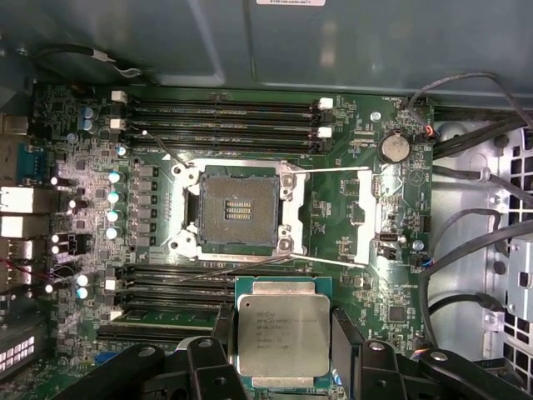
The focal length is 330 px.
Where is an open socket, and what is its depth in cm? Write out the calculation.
Position in the image: (236, 208)
Endpoints: (172, 209), (298, 211)
Apparent size = √((298 - 172)² + (211 - 209)²) = 126 px
Physical size ≈ 9.4 cm
Depth = focal length × physical size / apparent size = 330 × 9.4 / 126 = 24.6 cm
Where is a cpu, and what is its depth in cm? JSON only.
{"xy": [281, 342], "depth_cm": 15.4}
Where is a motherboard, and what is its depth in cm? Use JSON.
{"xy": [391, 283], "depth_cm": 24.6}
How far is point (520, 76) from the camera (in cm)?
20.7
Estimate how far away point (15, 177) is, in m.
0.236
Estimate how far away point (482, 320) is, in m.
0.259
